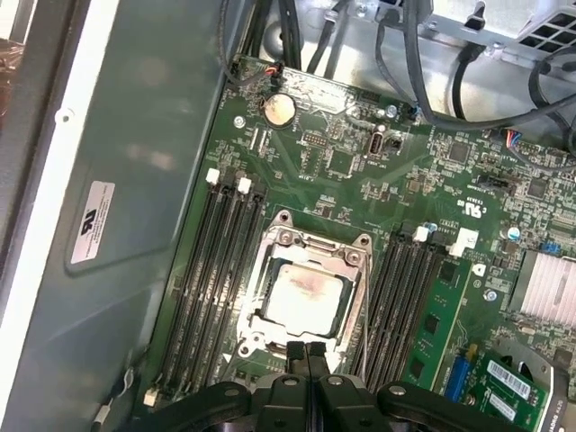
For this image, is the camera closer to the spot at pixel (156, 85) or not, when compared with the lowered cover at (259, 271)? True or false?
true
Estimate the distance that separates the cpu at (301, 295) and the lowered cover at (259, 271). Roughly is fine.
3 cm
From where this photo was taken, how far away is the spot at pixel (186, 94)? Roughly is fine.
18 cm
is the cpu at (301, 295) further away than 30 cm from cam
True or false?
false
